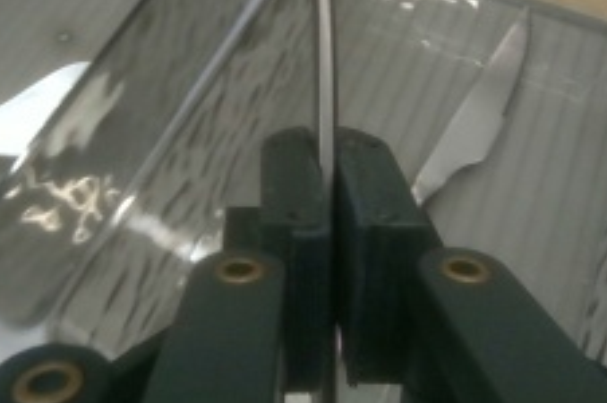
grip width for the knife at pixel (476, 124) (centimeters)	2.0
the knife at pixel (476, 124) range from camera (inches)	10.5
